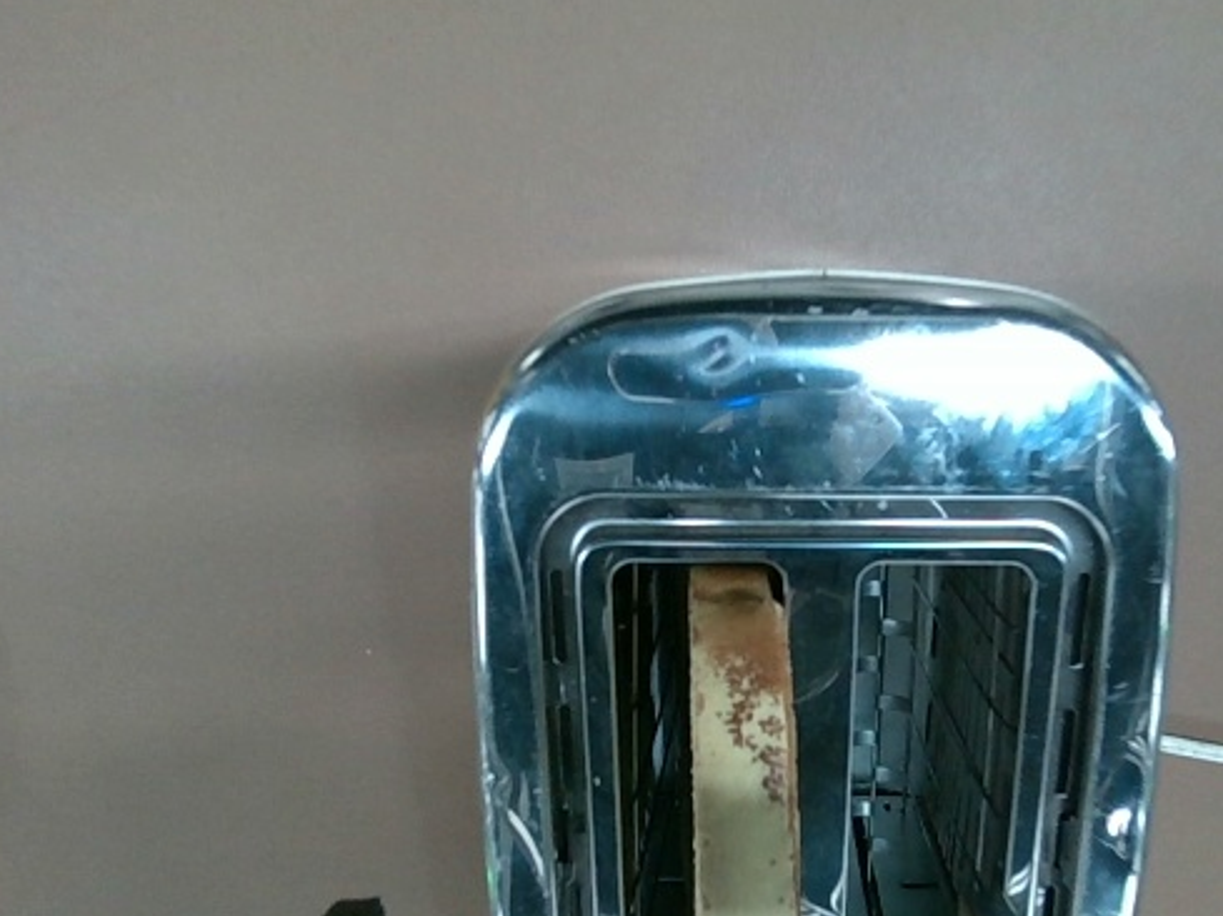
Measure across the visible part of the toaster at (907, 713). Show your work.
Real span ≈ 15.0 cm
Opposite edges: (481, 713), (1159, 713)
Span in the image = 1159 - 481 = 678 px
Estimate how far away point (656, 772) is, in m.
0.24
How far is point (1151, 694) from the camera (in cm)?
21.2
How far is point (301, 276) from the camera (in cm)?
36.0
